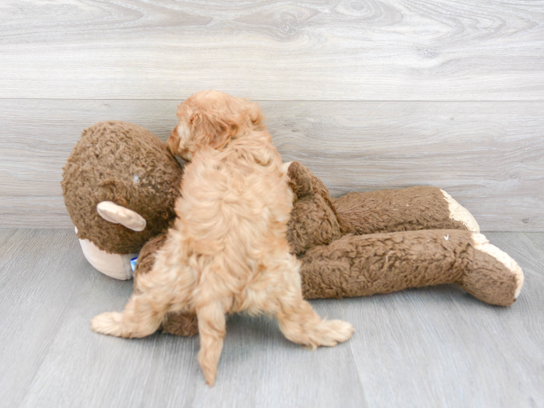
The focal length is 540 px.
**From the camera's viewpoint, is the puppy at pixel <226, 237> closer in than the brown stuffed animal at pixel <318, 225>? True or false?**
True

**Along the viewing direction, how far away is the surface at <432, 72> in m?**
0.880

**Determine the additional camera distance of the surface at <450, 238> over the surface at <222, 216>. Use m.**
0.143

